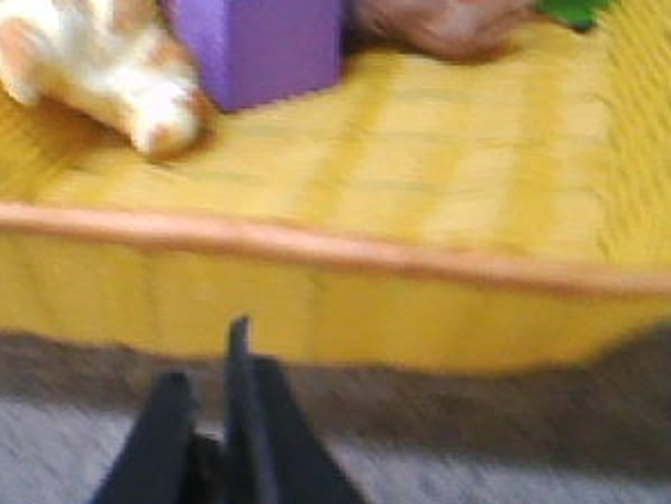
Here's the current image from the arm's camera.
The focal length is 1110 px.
Q1. distance from camera to the spot at pixel (x=145, y=245)?
1) 11.2 inches
2) 6.9 inches
A1. 1) 11.2 inches

Q2. Depth of the spot at pixel (x=256, y=129) from the viewer?
1) 32.0 inches
2) 6.8 inches
3) 19.1 inches
4) 11.4 inches
A2. 3) 19.1 inches

Q3. Depth estimate for the spot at pixel (x=265, y=462), please.
1) 6.3 inches
2) 3.7 inches
A3. 2) 3.7 inches

Q4. Checking: how far is the spot at pixel (x=145, y=245) from the spot at pixel (x=105, y=489)?
1) 7.8 inches
2) 15.6 inches
3) 3.9 inches
A4. 1) 7.8 inches

Q5. Which is farther out, the spot at pixel (x=105, y=489) or the spot at pixel (x=285, y=209)?
1) the spot at pixel (x=105, y=489)
2) the spot at pixel (x=285, y=209)
A5. 2) the spot at pixel (x=285, y=209)

Q6. the camera and the spot at pixel (x=66, y=16) more than 30 inches apart?
1) Yes
2) No
A6. 2) No

Q7. How far is the spot at pixel (x=346, y=12) to the spot at pixel (x=265, y=462)?
1) 29.5 inches
2) 18.2 inches
A7. 2) 18.2 inches

